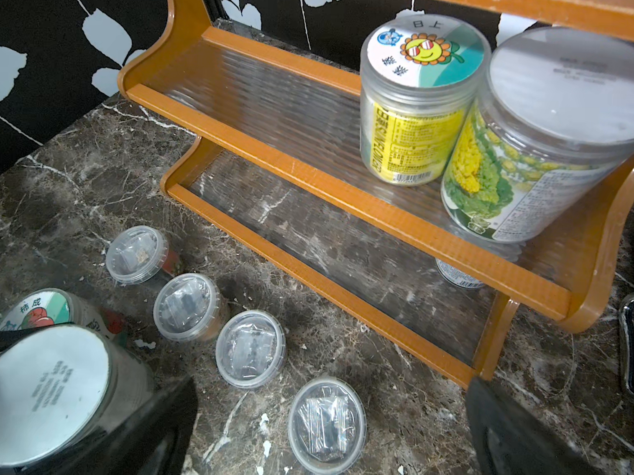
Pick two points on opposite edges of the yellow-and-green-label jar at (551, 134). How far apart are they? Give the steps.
Real size ≈ 8.5 cm
Edges: (488, 60), (594, 186)
Size in pixels = √((594 − 488)² + (186 − 60)²) = 165 px
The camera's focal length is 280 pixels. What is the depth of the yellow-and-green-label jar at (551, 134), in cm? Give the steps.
Depth = focal length × real size ÷ size in pixels = 280 × 8.5 ÷ 165 = 14.4 cm
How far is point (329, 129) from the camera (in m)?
0.284
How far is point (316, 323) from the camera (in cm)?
35.0
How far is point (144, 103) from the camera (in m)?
0.322
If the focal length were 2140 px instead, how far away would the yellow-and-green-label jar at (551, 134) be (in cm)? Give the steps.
Depth = focal length × real size ÷ size in pixels = 2140 × 8.5 ÷ 165 = 110.2 cm
